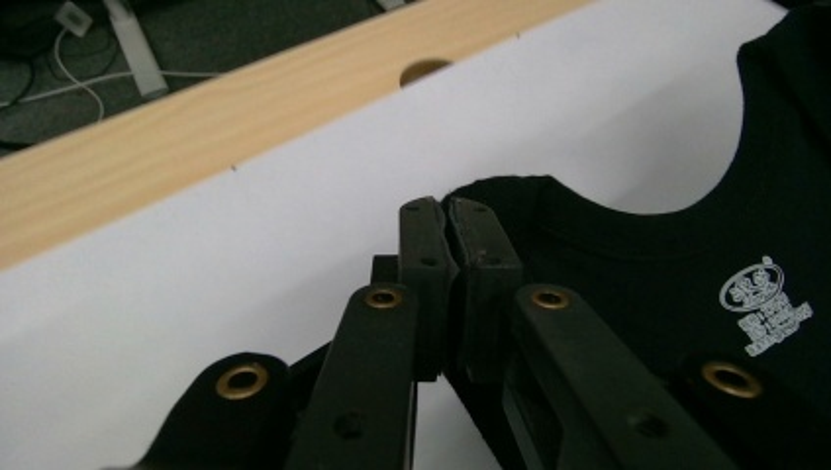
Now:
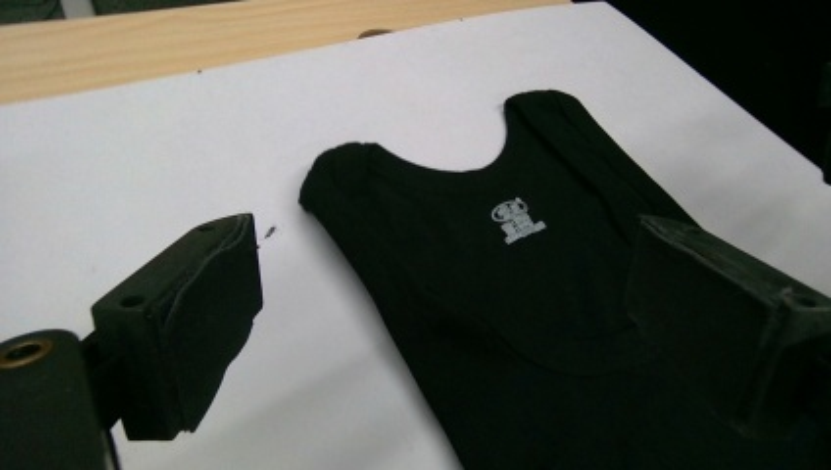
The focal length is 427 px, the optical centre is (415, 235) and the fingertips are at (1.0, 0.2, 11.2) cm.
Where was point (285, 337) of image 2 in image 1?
out of view
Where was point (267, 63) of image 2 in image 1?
[306, 144]
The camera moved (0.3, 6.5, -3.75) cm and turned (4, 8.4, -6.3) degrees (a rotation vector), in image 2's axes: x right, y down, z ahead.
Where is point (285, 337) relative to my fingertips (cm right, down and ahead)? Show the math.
Same point in image 1: out of view, so can't triangulate
Depth by eye: about 17.8 cm
Right of the camera = (x - centre x) * depth / focal length = (285 - 415) * 17.8 / 427 = -5.4 cm
Down from the camera = (y - centre y) * depth / focal length = (337 - 235) * 17.8 / 427 = 4.3 cm
Offset = (right, down, depth) - fingertips = (-5.4, 4.3, 17.8) - (1.0, 0.2, 11.2) = (-6.4, 4.1, 6.6) cm
Would closing now pinch that exact spot? no
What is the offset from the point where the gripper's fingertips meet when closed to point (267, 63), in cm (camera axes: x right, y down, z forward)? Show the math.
Same point in image 1: (306, 144)
Lens distortion: small
Corrected for the turn = (306, 144) rotated by (-4, -8.4, 6.3) degrees = (248, 156)
Parallax in y = 156 - 63 = 93 px
Pixels from centre = 156 - 235 = -79 px
Depth = (focal length * move down - pixels from centre * move ahead) / parallax = (427 * 6.5 - (-79) * (-3.75)) / 93 = (2775.5 - 296.25) / 93 = 2479.25 / 93 = 26.7 cm
Right of the camera: about -9.3 cm
Down from the camera: about -10.9 cm
Offset = (right, down, depth) - fingertips = (-9.3, -10.9, 26.7) - (1.0, 0.2, 11.2) = (-10.3, -11.1, 15.5) cm
Would closing now pinch that exact spot? no
